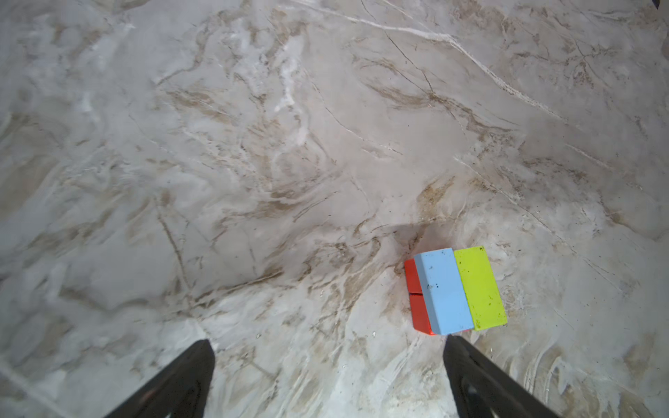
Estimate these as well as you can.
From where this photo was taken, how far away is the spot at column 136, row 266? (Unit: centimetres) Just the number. 20.8
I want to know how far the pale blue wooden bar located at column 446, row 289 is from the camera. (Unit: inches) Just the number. 7.5
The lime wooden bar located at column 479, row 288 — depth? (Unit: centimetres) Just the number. 19.4
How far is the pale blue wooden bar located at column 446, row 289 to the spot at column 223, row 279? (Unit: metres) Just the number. 0.193
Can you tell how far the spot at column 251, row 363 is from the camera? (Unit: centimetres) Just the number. 20.1
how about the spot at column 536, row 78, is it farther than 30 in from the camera No
